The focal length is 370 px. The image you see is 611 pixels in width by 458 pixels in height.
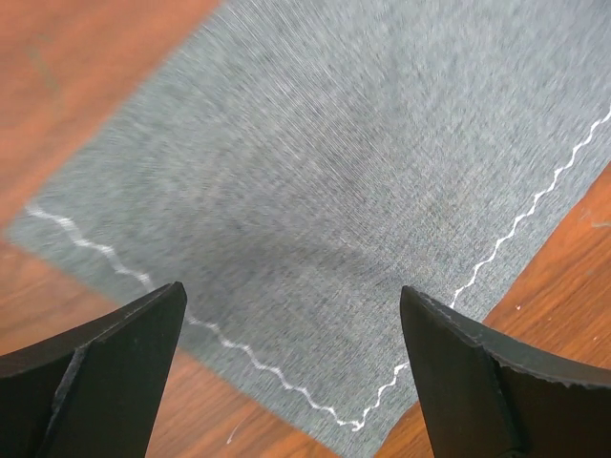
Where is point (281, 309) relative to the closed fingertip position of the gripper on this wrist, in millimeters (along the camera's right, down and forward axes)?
(-10, 21, 72)

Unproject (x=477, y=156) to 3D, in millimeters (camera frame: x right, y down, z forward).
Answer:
(108, -49, 240)

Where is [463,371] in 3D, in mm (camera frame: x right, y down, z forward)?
(37, 34, 89)

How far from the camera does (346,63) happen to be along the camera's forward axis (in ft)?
0.70

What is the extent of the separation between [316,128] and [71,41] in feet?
0.43

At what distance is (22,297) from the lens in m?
0.19

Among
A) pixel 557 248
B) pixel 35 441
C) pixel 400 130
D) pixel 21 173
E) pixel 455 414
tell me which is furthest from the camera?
pixel 557 248

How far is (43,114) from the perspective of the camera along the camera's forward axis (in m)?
0.18

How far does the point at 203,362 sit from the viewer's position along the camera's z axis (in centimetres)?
21.2

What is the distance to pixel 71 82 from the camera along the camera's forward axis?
0.603 ft

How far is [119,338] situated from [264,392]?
145 mm

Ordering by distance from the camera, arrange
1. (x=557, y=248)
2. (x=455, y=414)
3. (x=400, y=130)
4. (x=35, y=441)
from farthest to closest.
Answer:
(x=557, y=248), (x=400, y=130), (x=455, y=414), (x=35, y=441)

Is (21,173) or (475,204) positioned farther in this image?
(475,204)

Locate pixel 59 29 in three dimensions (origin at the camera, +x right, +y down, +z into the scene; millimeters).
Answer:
(-124, -100, 180)

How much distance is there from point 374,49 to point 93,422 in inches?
8.62

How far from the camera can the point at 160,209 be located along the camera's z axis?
19.9 centimetres

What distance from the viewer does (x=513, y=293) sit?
0.26 meters

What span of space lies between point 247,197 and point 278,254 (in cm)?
3.7

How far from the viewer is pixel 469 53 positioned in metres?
0.23

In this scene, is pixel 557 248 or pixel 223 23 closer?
pixel 223 23

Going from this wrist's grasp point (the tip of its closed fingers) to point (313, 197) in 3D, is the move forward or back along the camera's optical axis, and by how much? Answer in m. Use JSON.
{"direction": "forward", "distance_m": 0.069}

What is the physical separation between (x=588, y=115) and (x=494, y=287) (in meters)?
0.14

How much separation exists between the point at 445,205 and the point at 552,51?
0.13 meters

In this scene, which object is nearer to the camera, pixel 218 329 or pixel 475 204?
pixel 218 329

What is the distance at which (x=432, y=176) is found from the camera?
9.19 inches

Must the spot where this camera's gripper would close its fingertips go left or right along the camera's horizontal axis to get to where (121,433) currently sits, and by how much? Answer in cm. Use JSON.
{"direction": "left", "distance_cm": 4.3}

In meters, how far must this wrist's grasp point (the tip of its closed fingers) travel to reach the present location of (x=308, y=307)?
0.08
